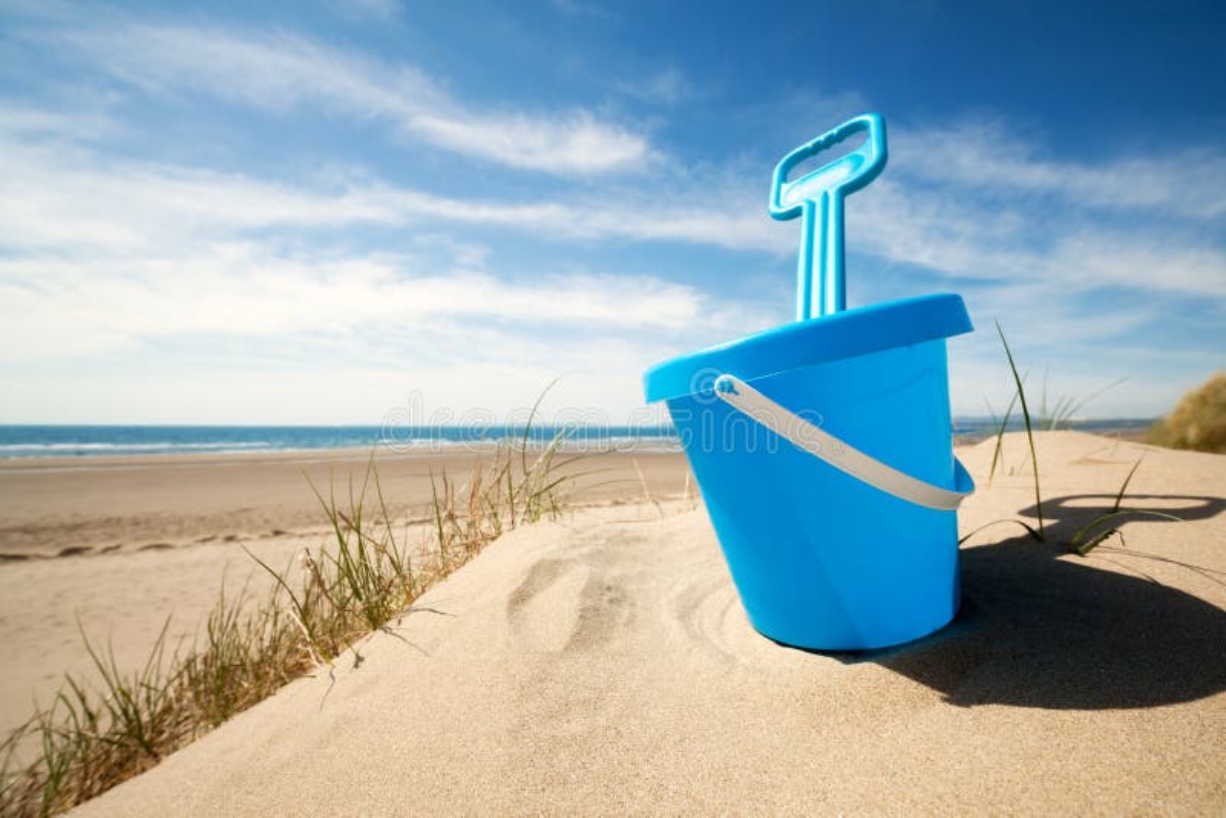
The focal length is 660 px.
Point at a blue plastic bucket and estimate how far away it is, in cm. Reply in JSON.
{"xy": [809, 490], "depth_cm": 28.9}
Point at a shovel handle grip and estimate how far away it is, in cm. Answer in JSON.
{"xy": [831, 172], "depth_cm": 39.6}
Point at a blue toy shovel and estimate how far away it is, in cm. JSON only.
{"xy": [826, 210], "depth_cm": 38.5}
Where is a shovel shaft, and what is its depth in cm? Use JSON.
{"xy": [820, 258], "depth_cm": 37.5}
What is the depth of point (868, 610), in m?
0.306
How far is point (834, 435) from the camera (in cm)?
28.2
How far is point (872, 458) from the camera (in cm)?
28.1
